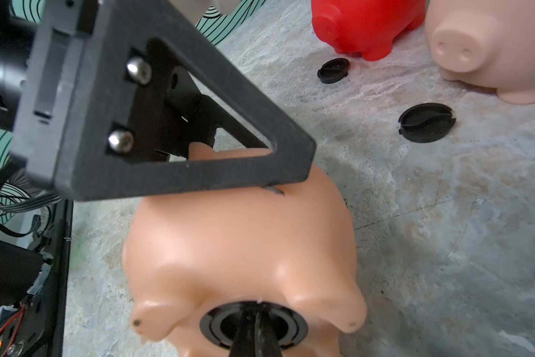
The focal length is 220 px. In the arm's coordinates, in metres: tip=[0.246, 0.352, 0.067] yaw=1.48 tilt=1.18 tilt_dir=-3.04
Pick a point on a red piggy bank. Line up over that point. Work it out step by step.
Red piggy bank: at (355, 25)
Going straight down, the gripper lands at: (252, 320)
Offset right in the image ≈ 0.100 m
Offset up in the image ≈ 0.223 m
Image right, in the arm's axes = (cos(yaw), sin(yaw)) = (cos(1.48), sin(1.48)) = (0.091, 0.996)
Image up, in the arm's axes = (-sin(yaw), cos(yaw)) = (-0.996, 0.091)
Move = offset right · image right + offset up · image up = 0.100 · (0.091, 0.996) + 0.223 · (-0.996, 0.091) = (-0.213, 0.120) m
Target = tip + move = (0.246, 0.352) + (-0.213, 0.120) = (0.033, 0.472) m
Distance to move = √((-0.213)² + 0.120²) = 0.244 m
Lined up before moving (within 0.02 m)? 0.244 ≥ 0.02, so no
